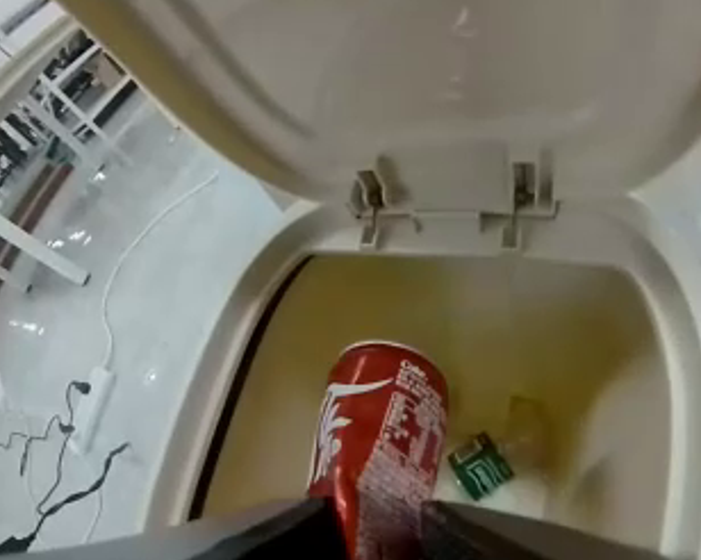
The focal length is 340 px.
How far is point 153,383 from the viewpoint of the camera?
0.758 metres

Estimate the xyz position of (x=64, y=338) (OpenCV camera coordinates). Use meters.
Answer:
(-1.086, 0.184, 1.105)

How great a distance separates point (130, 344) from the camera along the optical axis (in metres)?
0.882

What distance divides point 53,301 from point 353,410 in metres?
1.840

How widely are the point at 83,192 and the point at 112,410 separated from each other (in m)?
1.941

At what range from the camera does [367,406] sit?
0.360 ft

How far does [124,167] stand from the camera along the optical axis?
1820 mm

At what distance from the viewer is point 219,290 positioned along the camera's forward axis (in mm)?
833

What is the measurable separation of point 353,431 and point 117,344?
1.074 meters

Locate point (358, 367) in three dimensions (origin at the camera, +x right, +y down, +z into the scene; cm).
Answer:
(0.3, 3.1, 11.8)

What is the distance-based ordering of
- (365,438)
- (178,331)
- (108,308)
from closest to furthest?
1. (365,438)
2. (178,331)
3. (108,308)

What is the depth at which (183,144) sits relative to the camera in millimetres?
1543

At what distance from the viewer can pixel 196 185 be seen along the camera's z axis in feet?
3.995

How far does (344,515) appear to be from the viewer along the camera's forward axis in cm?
9.2

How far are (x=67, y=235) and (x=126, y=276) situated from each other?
106.4 centimetres

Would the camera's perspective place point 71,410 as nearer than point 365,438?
No
